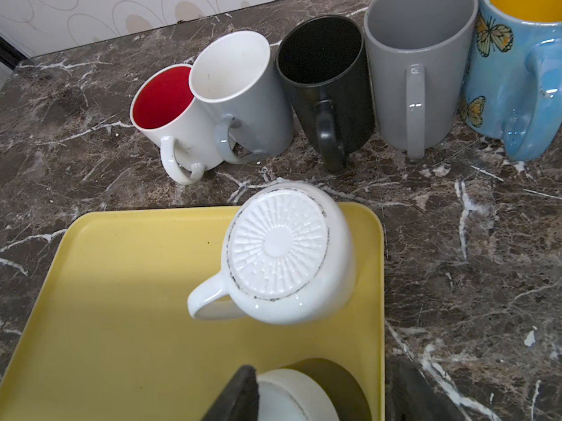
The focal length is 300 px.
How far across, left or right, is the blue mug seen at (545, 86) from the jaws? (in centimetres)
14.0 cm right
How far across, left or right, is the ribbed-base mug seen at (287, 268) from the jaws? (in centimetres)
2.3 cm left
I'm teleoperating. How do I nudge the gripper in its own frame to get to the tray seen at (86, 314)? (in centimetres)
25.5 cm left, 15.0 cm down and 17.6 cm forward
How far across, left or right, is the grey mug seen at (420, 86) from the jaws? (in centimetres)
6.9 cm right
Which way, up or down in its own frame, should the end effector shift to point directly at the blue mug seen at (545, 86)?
up
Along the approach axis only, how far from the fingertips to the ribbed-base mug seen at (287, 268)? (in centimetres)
9.1 cm
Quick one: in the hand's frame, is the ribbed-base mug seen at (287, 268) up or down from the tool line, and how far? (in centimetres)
2.8 cm down
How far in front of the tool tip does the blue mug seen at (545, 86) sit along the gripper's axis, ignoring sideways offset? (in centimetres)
13.5 cm
